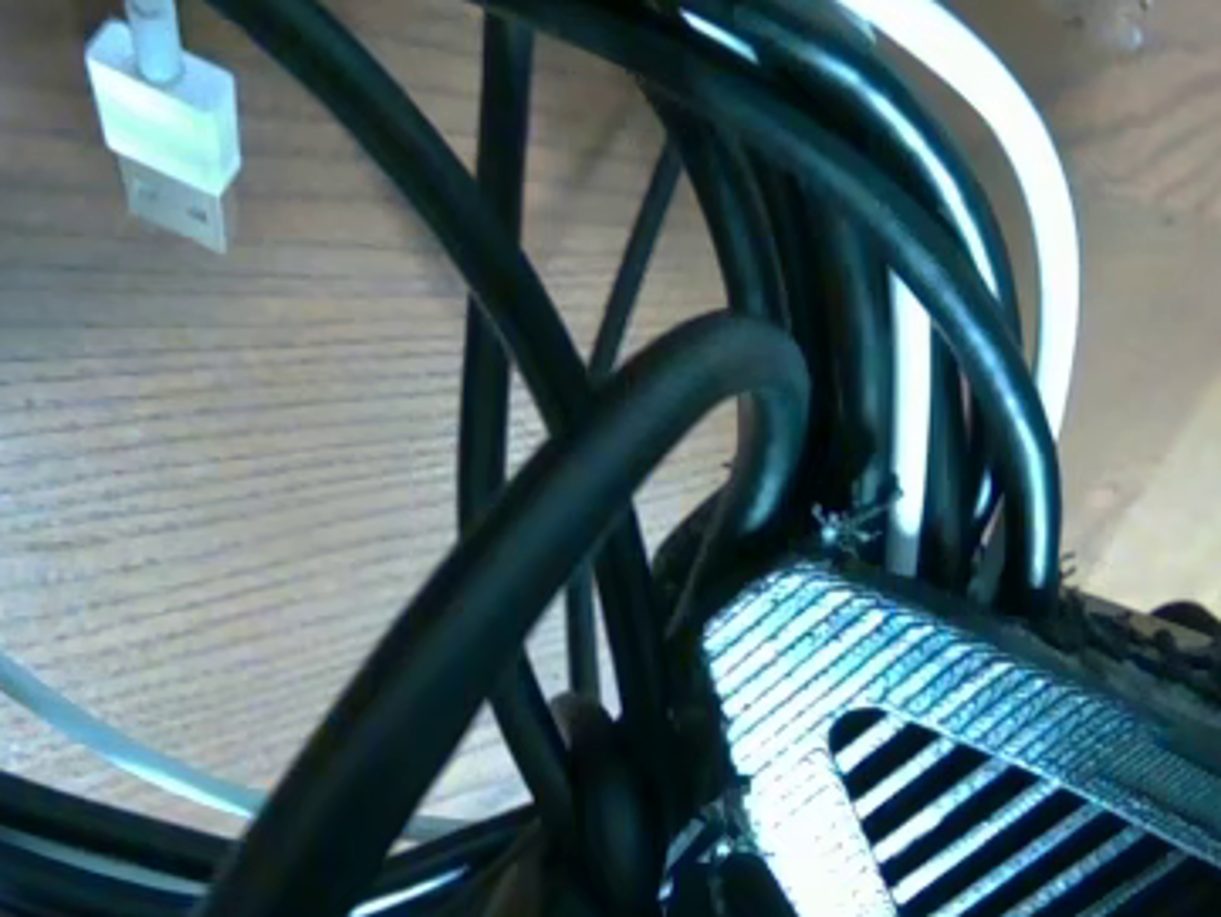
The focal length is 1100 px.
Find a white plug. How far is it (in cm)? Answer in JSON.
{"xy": [164, 93], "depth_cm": 12.2}
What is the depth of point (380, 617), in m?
0.213
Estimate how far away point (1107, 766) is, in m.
0.093
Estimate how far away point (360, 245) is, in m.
0.160
